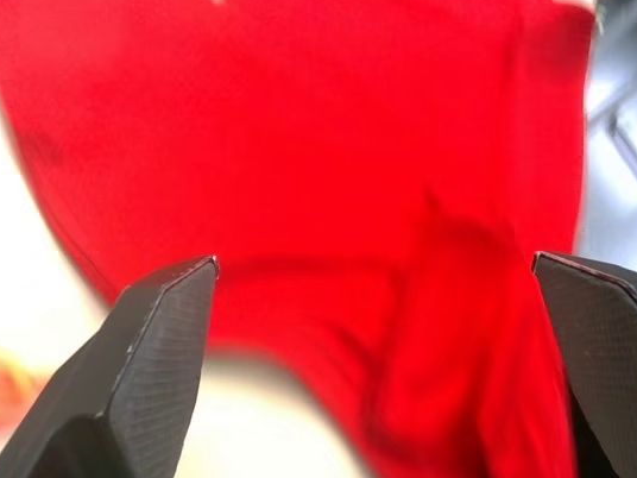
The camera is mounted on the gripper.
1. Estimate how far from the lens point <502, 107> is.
About 29.9 centimetres.
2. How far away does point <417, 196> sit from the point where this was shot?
About 23.3 centimetres.
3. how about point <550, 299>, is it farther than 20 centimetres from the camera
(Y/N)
N.
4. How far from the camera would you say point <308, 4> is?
About 27.8 centimetres.
